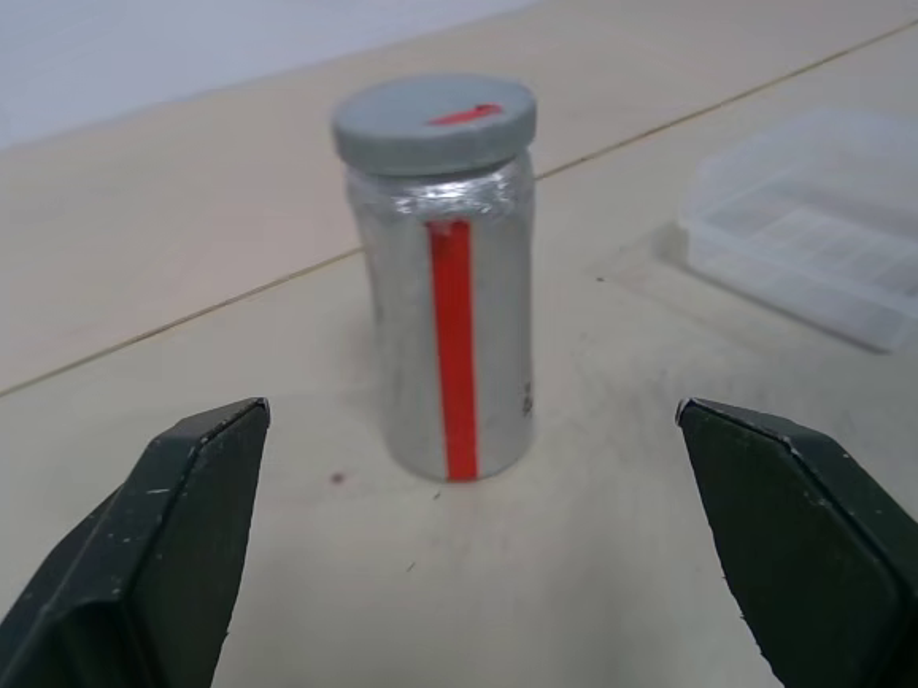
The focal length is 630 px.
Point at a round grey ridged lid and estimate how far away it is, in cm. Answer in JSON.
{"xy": [432, 123], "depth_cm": 14.0}
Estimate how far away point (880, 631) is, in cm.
6.1
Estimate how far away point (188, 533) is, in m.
0.069
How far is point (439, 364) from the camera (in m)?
0.170
